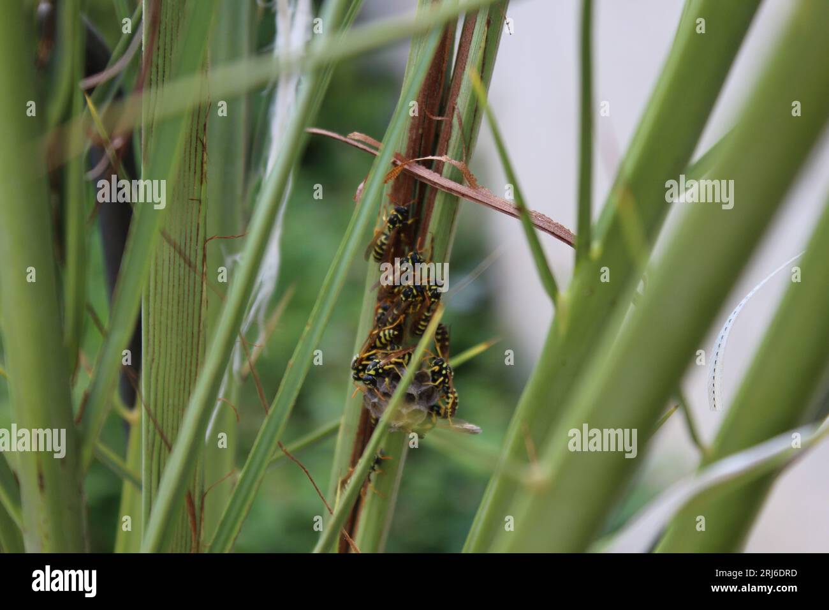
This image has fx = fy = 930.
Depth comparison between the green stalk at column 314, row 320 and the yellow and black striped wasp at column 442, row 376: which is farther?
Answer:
the yellow and black striped wasp
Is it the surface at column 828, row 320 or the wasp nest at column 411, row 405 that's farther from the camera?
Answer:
the wasp nest at column 411, row 405
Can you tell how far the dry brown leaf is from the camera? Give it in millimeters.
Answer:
about 186 mm
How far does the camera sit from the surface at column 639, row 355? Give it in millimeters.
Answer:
about 103 mm
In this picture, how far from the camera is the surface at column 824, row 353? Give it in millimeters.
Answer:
about 111 mm
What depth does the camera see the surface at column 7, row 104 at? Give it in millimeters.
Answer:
about 144 mm
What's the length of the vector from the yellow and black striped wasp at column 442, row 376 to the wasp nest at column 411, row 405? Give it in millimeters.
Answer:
about 15 mm
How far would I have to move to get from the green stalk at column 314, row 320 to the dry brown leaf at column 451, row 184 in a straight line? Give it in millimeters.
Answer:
about 40 mm
